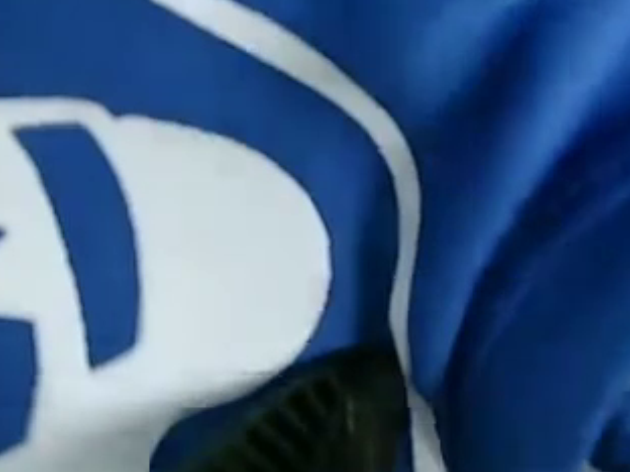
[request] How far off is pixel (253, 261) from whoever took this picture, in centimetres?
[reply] 11.5 centimetres
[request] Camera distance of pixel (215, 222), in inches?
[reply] 4.4 inches
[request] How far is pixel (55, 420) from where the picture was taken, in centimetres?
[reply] 12.4 centimetres
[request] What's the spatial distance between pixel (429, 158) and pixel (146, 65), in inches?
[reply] 1.3 inches
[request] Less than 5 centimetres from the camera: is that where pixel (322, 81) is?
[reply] No
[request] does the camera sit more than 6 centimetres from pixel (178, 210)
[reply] Yes
